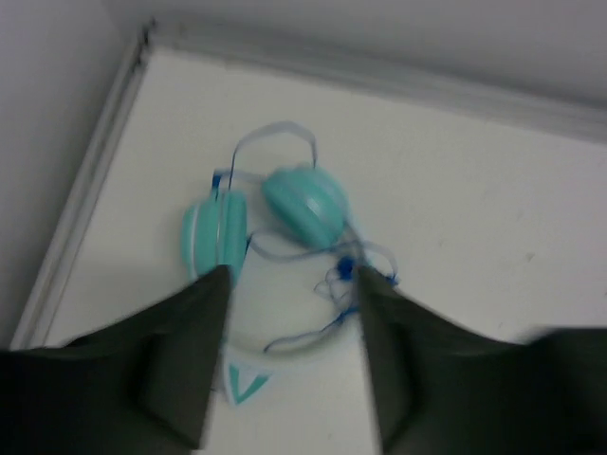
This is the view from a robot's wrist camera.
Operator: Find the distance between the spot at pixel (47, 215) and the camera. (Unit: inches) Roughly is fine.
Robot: 18 inches.
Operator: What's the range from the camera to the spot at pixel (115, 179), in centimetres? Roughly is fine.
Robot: I'd say 40 centimetres.
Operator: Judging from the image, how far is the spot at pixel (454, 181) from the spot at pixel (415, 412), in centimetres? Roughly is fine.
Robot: approx 39 centimetres
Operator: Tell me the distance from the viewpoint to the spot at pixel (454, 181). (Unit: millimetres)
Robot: About 419 millimetres from the camera.
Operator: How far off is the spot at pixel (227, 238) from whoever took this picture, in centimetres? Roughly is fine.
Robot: Maybe 32 centimetres.
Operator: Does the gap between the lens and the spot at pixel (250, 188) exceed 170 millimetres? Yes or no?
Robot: yes
